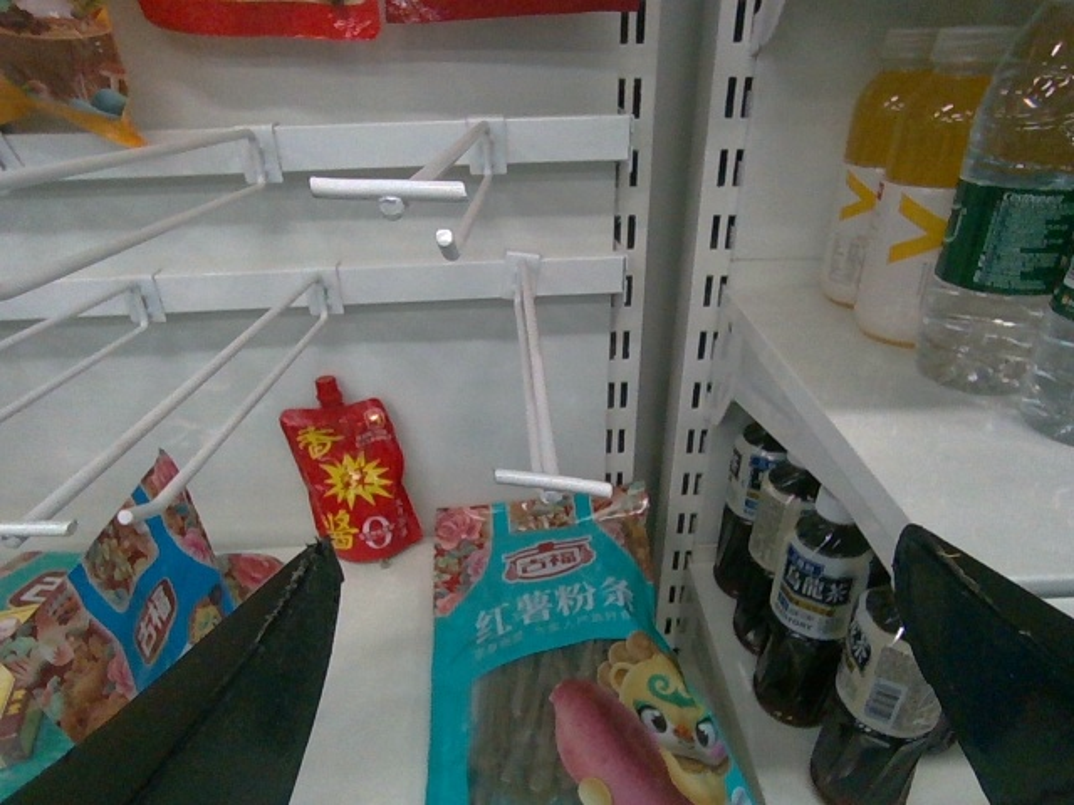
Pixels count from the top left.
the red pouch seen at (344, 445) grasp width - 8.8 centimetres
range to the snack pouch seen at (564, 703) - 43.6 centimetres
